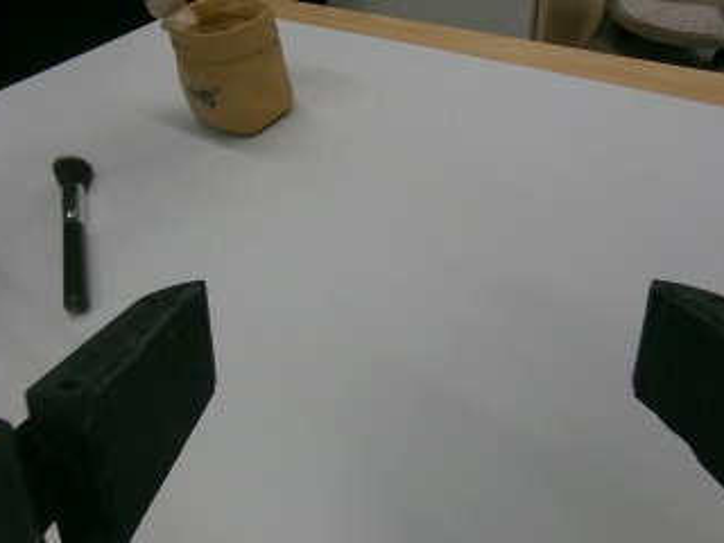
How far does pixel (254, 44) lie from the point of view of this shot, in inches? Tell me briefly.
The camera is separated from pixel (254, 44) by 13.2 inches.

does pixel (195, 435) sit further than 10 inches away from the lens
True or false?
false

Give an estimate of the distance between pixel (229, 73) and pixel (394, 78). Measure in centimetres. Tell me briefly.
Going straight from pixel (229, 73) to pixel (394, 78) covers 14.2 centimetres.

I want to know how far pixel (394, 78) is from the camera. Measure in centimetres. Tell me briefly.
The depth of pixel (394, 78) is 41.3 centimetres.

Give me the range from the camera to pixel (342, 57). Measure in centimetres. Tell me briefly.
The z-distance from the camera to pixel (342, 57) is 45.3 centimetres.

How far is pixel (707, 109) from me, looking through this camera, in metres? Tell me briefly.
In camera coordinates, pixel (707, 109) has a depth of 0.327 metres.

